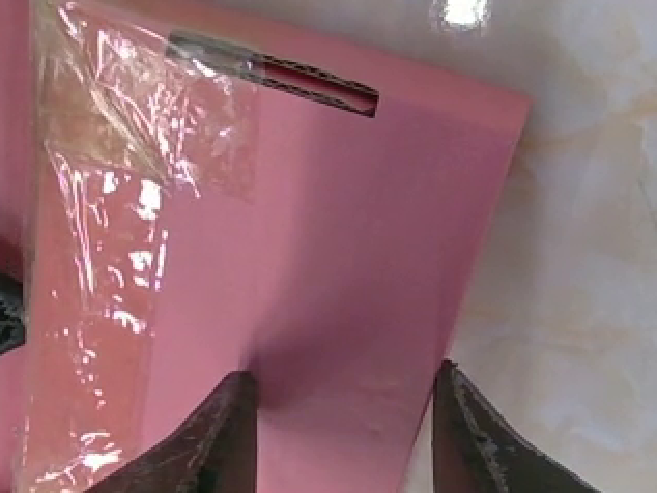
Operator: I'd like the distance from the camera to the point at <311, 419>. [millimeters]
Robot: 148 mm.
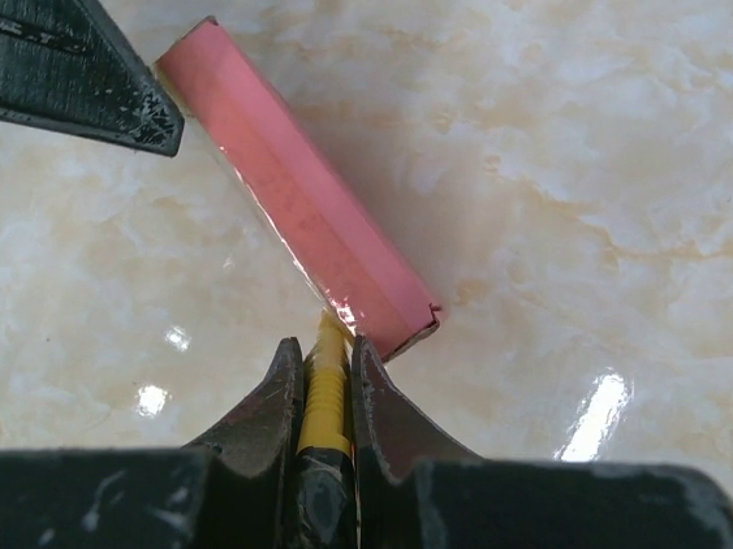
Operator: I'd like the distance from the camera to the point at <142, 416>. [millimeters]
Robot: 253 mm.
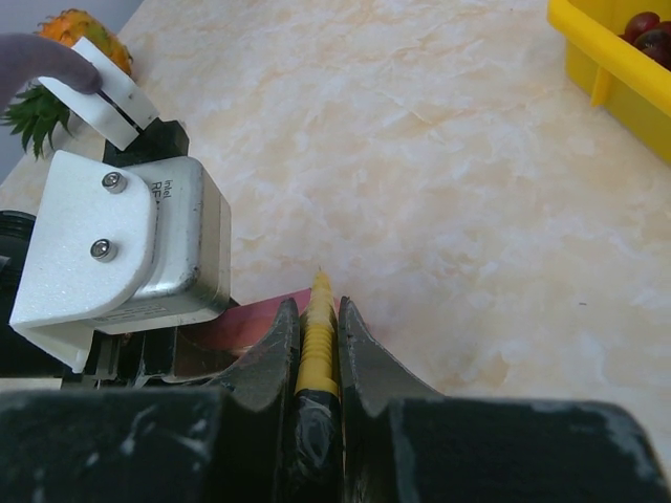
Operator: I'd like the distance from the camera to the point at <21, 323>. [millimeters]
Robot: 94 mm.
